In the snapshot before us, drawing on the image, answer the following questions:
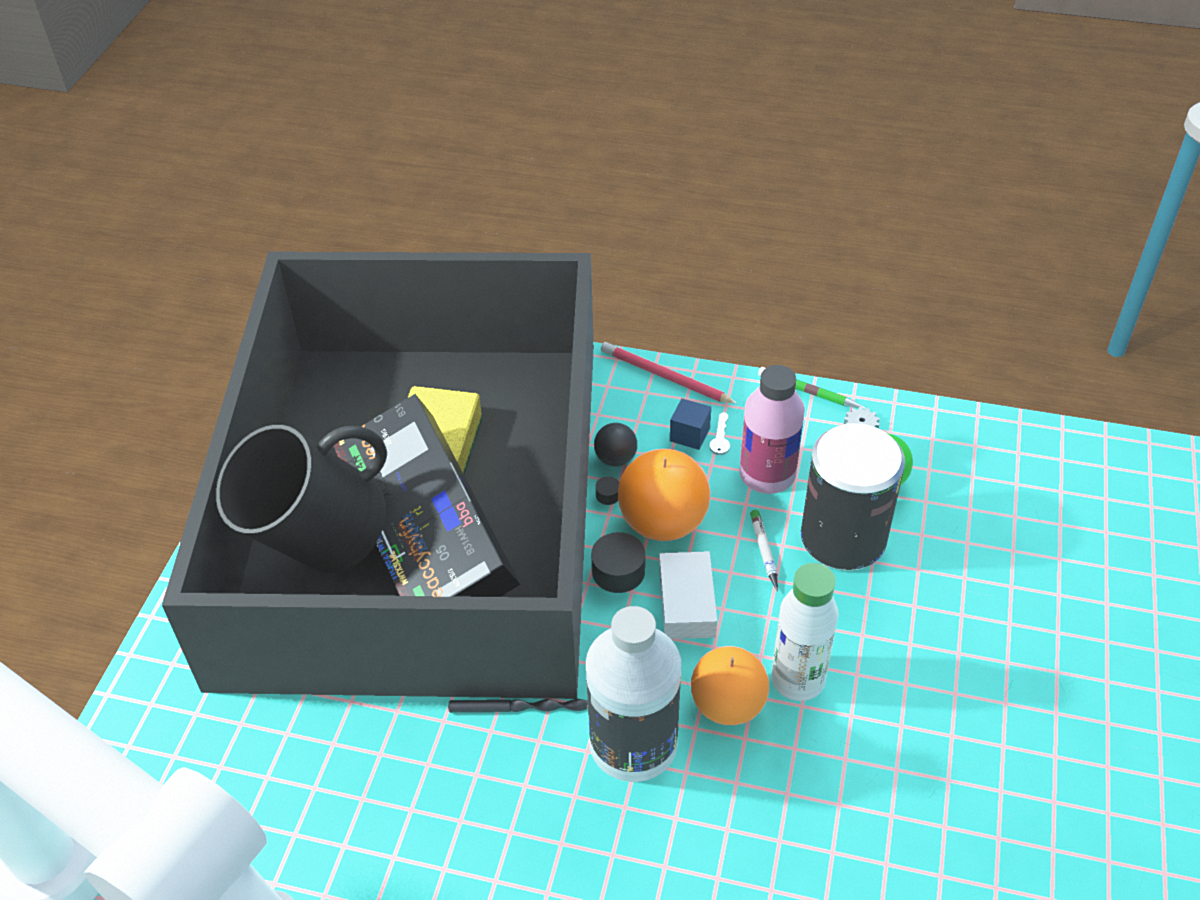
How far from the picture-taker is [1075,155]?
260.2 centimetres

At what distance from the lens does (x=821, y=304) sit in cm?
232.9

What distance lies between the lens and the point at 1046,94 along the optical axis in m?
2.743

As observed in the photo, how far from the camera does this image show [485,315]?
1279 mm

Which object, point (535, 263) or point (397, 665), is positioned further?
point (535, 263)

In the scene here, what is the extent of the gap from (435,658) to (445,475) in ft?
0.523

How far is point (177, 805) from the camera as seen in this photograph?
0.635 metres

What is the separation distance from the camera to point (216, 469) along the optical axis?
1.064m

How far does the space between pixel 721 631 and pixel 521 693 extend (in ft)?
0.565

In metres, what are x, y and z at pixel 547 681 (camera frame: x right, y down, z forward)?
(-0.041, 0.179, 1.037)

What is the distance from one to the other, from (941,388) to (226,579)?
141.0 cm

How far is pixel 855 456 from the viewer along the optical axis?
1.073 metres

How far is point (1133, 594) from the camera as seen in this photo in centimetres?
111.2

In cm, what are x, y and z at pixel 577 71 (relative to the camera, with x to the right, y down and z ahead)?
(-4.8, -80.1, 283.2)

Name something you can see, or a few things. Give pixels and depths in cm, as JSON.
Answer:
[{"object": "ball", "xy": [615, 444], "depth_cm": 118.8}, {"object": "cap", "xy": [618, 562], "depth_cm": 111.3}]

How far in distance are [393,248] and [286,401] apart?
122.9cm

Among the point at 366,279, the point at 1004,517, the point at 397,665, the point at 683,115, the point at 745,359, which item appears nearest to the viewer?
the point at 397,665

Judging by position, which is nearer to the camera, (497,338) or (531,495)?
(531,495)
